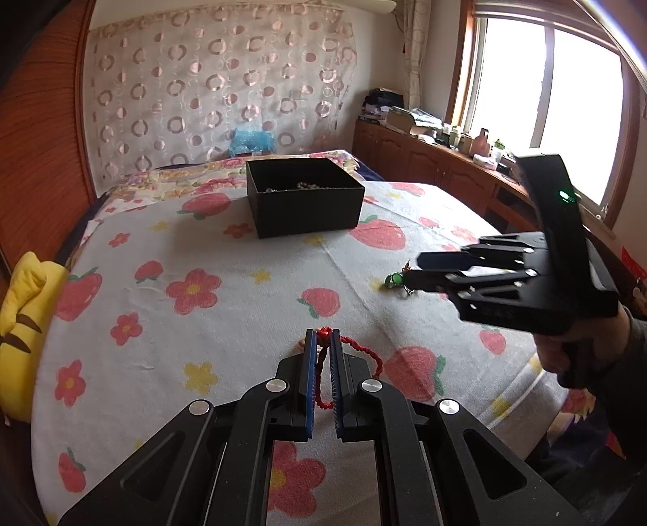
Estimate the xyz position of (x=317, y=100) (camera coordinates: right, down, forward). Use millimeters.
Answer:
(-48, -1518, 1780)

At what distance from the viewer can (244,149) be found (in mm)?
1748

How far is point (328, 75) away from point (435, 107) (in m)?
0.96

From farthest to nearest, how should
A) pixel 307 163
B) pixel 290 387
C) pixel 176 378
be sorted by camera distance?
pixel 307 163 > pixel 176 378 > pixel 290 387

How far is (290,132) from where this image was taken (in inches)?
75.52

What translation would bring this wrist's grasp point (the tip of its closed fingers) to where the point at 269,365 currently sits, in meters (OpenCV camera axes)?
(-0.037, 0.029, 0.035)

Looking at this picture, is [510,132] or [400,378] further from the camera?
[510,132]

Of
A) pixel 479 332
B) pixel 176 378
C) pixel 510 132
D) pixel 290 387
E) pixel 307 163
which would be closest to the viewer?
pixel 290 387

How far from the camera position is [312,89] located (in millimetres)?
1700

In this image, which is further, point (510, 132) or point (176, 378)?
point (510, 132)

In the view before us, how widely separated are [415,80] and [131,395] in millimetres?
2502

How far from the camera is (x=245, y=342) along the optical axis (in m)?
0.18

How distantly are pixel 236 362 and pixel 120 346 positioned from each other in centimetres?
10.7

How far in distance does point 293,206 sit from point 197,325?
0.519 feet

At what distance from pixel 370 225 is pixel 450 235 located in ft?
0.43

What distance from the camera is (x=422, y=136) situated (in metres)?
1.52

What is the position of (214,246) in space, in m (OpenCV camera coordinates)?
(-0.123, -0.032, 0.260)

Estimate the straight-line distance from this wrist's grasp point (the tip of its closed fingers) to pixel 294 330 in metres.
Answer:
0.07

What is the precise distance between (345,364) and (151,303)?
192 millimetres

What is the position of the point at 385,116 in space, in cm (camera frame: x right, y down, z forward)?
(54.3, -138.7, 181.5)

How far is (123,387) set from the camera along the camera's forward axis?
0.13 m

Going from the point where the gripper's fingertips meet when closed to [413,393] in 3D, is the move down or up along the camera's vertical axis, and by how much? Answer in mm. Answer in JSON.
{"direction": "down", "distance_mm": 51}

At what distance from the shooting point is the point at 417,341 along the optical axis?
19.4 centimetres

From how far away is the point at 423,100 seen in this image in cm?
170.1

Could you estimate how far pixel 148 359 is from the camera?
5.87 inches

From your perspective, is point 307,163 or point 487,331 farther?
point 307,163

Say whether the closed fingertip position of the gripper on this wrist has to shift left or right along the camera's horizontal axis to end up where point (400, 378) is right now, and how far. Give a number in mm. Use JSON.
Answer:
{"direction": "right", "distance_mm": 57}
